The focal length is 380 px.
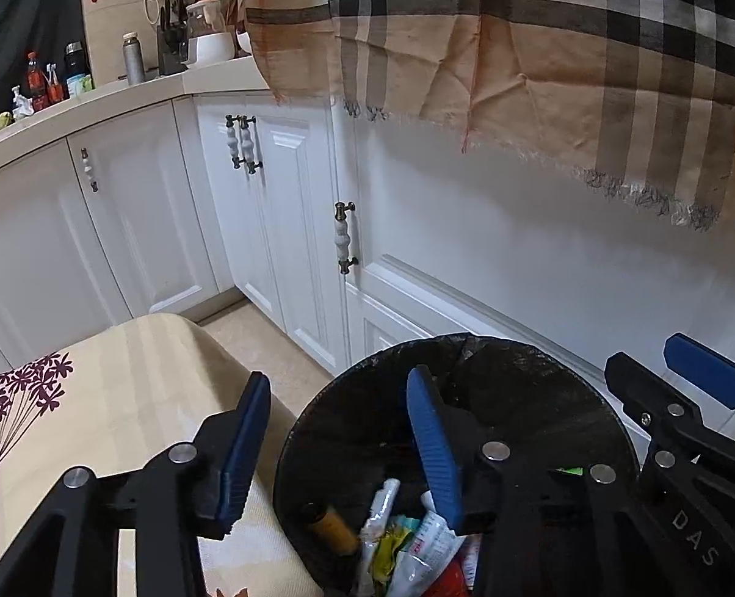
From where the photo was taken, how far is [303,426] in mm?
268

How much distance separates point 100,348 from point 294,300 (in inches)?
24.72

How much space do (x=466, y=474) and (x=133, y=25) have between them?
63.00 inches

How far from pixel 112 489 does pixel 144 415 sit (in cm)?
13.7

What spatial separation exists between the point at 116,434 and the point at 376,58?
0.366 metres

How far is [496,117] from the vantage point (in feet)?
0.805

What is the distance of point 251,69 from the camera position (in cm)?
50.6

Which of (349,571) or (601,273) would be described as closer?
(349,571)

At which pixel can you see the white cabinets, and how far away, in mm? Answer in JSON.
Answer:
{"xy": [271, 219], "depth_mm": 750}

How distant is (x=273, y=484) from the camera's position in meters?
0.227

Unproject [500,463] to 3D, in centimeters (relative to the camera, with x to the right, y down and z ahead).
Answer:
(3.0, 3.7, 7.5)

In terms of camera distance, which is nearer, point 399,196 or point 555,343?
point 555,343

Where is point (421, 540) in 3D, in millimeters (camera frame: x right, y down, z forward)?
(46, 192, 250)

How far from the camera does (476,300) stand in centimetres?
44.2

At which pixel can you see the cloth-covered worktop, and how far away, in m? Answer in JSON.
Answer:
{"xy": [138, 365], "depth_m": 0.212}

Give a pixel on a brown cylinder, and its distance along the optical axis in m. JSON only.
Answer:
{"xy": [333, 527], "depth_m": 0.237}

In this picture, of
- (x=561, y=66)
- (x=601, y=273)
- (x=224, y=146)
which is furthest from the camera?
(x=224, y=146)

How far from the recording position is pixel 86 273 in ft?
2.640

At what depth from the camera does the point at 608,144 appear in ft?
0.661

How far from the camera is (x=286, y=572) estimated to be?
12.1cm
